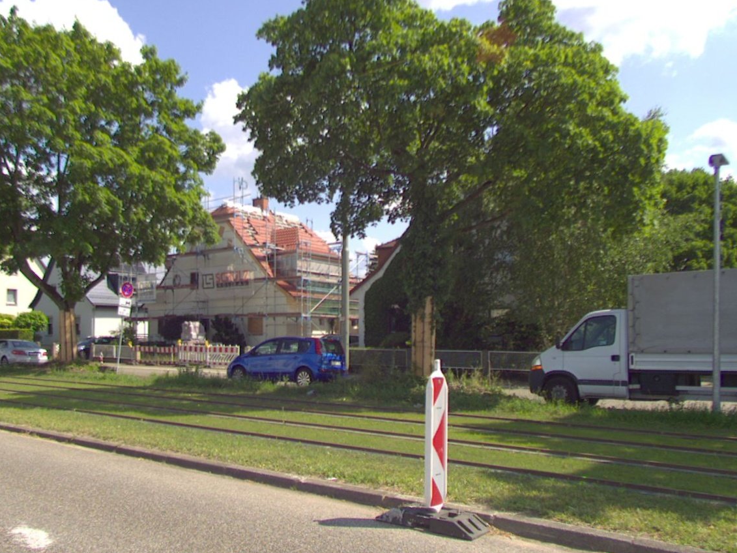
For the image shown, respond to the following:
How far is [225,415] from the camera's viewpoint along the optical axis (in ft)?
40.8

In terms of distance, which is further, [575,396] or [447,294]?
[447,294]

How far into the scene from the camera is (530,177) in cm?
1659

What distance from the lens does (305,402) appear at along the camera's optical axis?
15195 millimetres

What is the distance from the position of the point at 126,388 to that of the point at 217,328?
64.1 ft

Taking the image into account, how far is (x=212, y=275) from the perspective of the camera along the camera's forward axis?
1533 inches

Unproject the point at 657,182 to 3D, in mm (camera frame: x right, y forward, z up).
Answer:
(5984, 14911, 1889)

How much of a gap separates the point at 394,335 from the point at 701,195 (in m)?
21.1

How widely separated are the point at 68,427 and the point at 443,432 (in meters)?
6.02

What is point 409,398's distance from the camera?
48.5 ft

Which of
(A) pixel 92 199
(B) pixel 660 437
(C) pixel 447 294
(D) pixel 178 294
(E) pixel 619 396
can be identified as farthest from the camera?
(D) pixel 178 294

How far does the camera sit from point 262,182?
18119 millimetres

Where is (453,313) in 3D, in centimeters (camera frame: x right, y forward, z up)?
(326, 2638, -142)

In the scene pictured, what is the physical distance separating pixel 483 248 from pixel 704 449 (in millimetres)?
16325

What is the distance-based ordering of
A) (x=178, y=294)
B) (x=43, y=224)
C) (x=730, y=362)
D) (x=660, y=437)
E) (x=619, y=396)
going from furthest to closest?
(x=178, y=294) → (x=43, y=224) → (x=619, y=396) → (x=730, y=362) → (x=660, y=437)

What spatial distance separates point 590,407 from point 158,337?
35121 mm

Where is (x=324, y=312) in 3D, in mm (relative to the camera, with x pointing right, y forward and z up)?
(-2745, 39694, -2101)

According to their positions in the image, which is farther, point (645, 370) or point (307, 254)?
point (307, 254)

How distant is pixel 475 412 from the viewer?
13506 mm

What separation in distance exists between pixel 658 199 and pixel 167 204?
17130mm

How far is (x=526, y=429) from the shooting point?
11.1 meters

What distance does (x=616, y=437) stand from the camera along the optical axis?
1049 centimetres

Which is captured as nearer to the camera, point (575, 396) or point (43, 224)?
point (575, 396)
